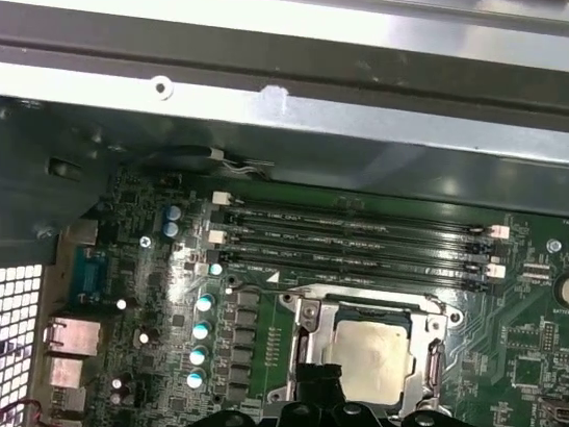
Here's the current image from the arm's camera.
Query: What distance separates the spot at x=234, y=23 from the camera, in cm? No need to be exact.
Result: 26
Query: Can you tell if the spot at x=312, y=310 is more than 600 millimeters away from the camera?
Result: no
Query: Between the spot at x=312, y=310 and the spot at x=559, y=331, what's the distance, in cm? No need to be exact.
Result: 14
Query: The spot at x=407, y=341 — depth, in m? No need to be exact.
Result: 0.22
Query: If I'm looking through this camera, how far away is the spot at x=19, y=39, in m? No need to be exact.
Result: 0.08
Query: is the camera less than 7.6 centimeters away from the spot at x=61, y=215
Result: no
